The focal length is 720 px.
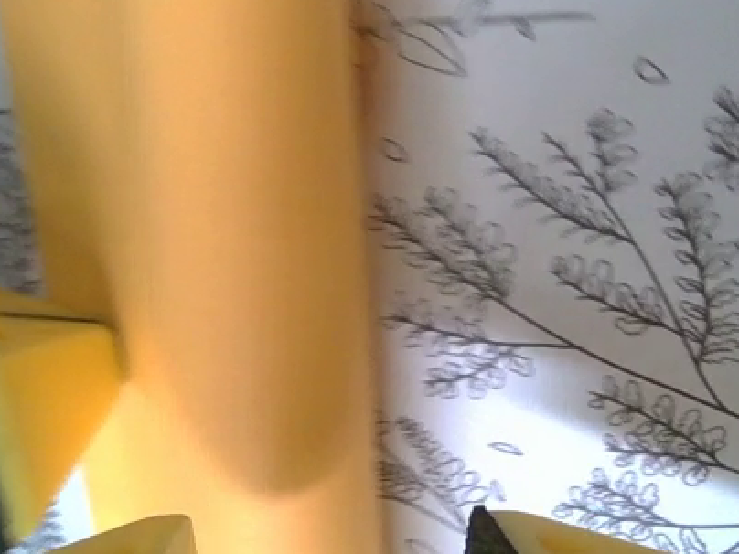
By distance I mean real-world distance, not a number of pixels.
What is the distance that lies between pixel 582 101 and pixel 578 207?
1.5 centimetres

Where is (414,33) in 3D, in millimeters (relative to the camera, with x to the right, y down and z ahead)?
(7, -36, 106)

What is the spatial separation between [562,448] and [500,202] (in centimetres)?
4.0

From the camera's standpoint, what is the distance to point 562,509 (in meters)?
0.12

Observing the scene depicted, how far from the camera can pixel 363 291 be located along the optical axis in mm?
118

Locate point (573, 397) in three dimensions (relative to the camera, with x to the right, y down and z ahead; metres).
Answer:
(0.031, 0.018, 0.110)

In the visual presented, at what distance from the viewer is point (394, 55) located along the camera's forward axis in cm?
10.8

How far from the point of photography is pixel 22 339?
0.12m

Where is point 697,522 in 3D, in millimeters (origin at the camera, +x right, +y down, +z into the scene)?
(48, 36, 107)

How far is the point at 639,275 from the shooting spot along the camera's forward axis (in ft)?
0.33

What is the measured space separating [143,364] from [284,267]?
44 mm

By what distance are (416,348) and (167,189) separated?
0.05 m

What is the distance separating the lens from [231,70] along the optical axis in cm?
10.0

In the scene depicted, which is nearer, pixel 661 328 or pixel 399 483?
pixel 661 328

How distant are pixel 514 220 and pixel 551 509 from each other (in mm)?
47

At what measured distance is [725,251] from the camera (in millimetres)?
96

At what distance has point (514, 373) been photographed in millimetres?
113

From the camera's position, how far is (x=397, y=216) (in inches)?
4.50

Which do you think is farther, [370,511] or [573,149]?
[370,511]

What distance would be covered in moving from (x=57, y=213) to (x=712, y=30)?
0.12 metres

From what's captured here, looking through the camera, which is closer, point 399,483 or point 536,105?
point 536,105
